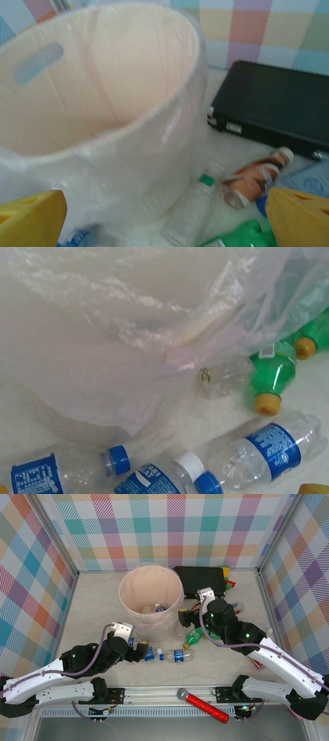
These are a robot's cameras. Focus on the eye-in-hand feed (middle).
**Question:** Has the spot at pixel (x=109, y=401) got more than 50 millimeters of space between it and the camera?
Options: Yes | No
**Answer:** Yes

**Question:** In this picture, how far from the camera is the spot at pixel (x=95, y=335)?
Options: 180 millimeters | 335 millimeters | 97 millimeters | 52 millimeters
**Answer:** 97 millimeters

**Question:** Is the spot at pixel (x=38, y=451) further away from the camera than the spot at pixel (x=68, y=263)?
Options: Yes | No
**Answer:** Yes

